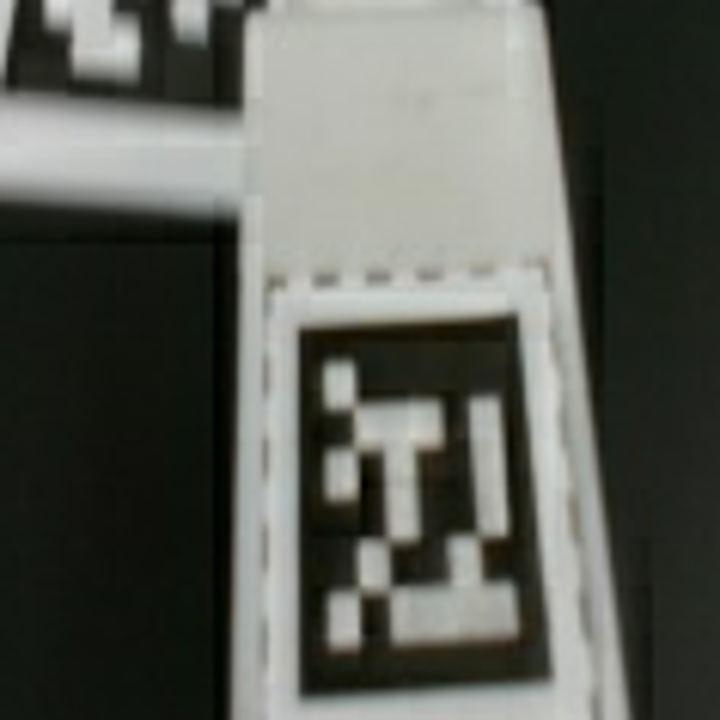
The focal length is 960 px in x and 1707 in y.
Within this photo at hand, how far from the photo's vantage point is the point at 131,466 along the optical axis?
15.6 centimetres

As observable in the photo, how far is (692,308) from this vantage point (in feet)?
0.554

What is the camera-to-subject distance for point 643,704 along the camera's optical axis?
148 mm

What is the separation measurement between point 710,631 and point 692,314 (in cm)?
3.3

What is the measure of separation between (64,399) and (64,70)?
3.9 cm

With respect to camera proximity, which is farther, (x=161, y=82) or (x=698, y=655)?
(x=161, y=82)

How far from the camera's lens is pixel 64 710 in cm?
14.5

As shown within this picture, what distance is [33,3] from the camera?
18.2 cm

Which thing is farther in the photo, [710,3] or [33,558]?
[710,3]

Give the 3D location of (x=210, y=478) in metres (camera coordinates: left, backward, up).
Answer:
(0.024, -0.156, -0.011)

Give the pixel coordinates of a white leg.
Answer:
[411, 271]

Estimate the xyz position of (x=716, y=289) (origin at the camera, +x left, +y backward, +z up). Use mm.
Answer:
(-63, -170, 7)

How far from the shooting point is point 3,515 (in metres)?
0.153

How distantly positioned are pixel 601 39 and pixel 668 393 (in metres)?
0.044

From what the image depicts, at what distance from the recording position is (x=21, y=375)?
160 millimetres

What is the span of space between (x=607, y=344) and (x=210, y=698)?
75mm

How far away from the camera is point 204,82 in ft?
0.585
